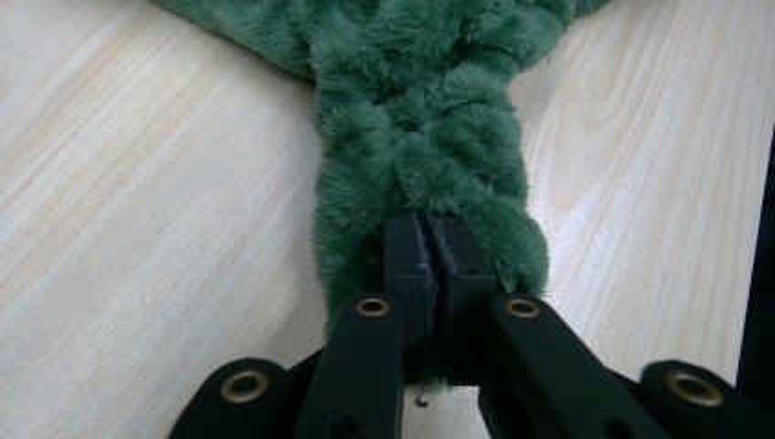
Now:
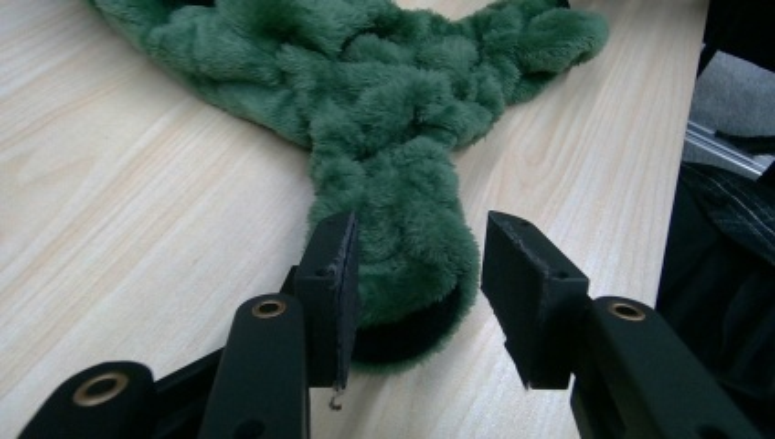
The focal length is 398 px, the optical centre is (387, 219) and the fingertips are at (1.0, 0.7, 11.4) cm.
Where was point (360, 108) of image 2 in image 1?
[383, 24]
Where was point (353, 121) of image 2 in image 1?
[372, 44]
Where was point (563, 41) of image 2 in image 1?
out of view
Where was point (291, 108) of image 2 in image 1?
[282, 22]
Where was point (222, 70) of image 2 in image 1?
out of view
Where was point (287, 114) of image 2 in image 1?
[277, 31]
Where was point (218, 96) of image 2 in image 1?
[180, 1]
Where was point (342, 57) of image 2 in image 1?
out of view
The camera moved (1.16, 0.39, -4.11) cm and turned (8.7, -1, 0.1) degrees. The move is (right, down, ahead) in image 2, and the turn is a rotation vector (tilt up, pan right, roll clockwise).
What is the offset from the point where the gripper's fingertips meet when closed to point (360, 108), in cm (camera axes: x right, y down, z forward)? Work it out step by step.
Same point in image 1: (383, 24)
Lens distortion: small
Corrected for the turn = (383, 24) rotated by (-8.7, 1, -0.1) degrees = (390, 94)
Disparity in x = 390 - 360 = 30 px
Pixels from centre = 390 - 387 = 3 px
Depth = (focal length × move right - pixels from centre × move ahead) / disparity = (398 × 1.16 - 3 × (-4.11)) / 30 = (461.68 - (-12.33)) / 30 = 474.01 / 30 = 15.8 cm
Right of the camera = (x - centre x) × depth / focal length = (360 - 387) × 15.8 / 398 = -1.1 cm
Down from the camera = (y - centre y) × depth / focal length = (108 - 219) × 15.8 / 398 = -4.4 cm
Offset = (right, down, depth) - fingertips = (-1.1, -4.4, 15.8) - (1.0, 0.7, 11.4) = (-2.1, -5.1, 4.4) cm
Between the fingers? no
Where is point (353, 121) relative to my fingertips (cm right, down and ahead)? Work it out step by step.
Same point in image 1: (372, 44)
Lens distortion: small
Corrected for the turn = (372, 44) rotated by (-8.7, 1, -0.1) degrees = (379, 112)
Disparity in x = 379 - 353 = 26 px
Pixels from centre = 379 - 387 = -8 px
Depth = (focal length × move right - pixels from centre × move ahead) / disparity = (398 × 1.16 - (-8) × (-4.11)) / 26 = (461.68 - 32.88) / 26 = 428.8 / 26 = 16.5 cm
Right of the camera = (x - centre x) × depth / focal length = (353 - 387) × 16.5 / 398 = -1.4 cm
Down from the camera = (y - centre y) × depth / focal length = (121 - 219) × 16.5 / 398 = -4.1 cm
Offset = (right, down, depth) - fingertips = (-1.4, -4.1, 16.5) - (1.0, 0.7, 11.4) = (-2.4, -4.8, 5.1) cm
Between the fingers? no
